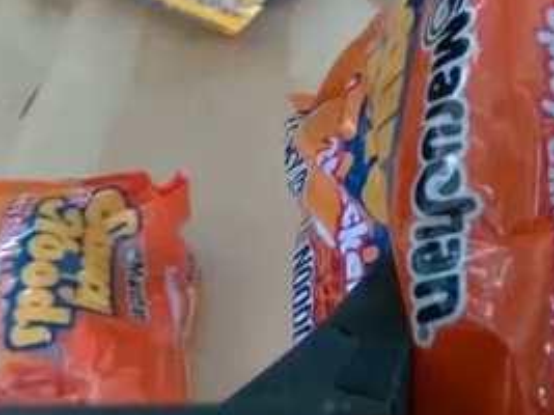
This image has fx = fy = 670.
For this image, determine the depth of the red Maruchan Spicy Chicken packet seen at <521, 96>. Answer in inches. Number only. 3.0
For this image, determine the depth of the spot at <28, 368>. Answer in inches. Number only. 11.0
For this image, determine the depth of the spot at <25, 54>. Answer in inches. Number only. 17.6
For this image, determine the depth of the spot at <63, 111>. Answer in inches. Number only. 16.5
